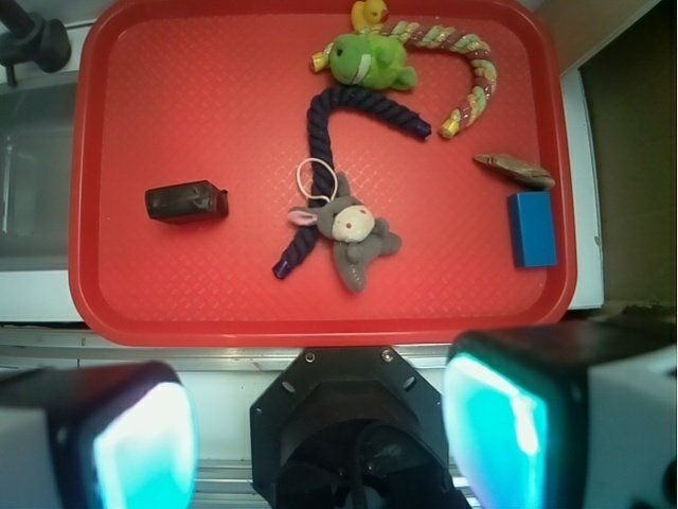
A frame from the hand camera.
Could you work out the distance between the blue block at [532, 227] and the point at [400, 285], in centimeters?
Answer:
about 11.8 cm
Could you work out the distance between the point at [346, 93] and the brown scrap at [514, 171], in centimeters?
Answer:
about 15.1 cm
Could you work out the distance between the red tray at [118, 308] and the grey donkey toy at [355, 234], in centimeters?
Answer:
about 20.2 cm
